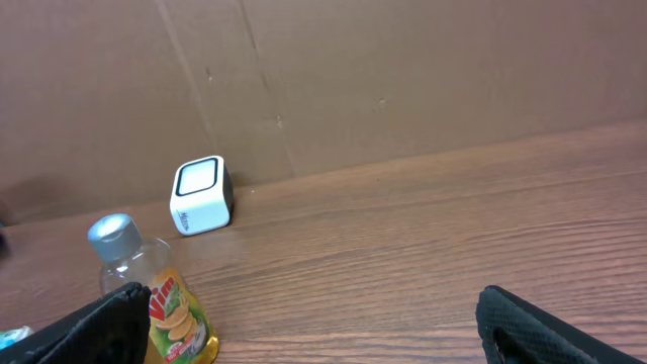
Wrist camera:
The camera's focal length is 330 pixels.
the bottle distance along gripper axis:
5 inches.
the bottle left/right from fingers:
Left 6 inches.
